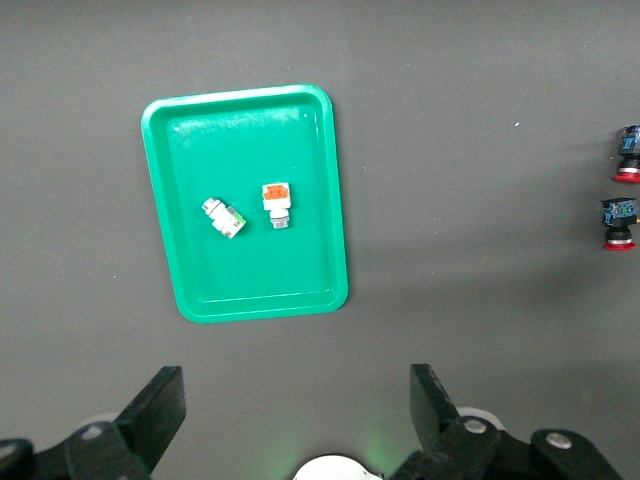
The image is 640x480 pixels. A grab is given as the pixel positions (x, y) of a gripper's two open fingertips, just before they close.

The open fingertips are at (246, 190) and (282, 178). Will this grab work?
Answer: No

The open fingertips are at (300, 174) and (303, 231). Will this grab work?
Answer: No

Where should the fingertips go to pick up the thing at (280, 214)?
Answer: [[260, 206], [299, 201]]

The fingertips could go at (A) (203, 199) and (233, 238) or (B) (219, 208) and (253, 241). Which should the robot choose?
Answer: A

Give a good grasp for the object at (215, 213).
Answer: [[205, 215], [250, 220]]

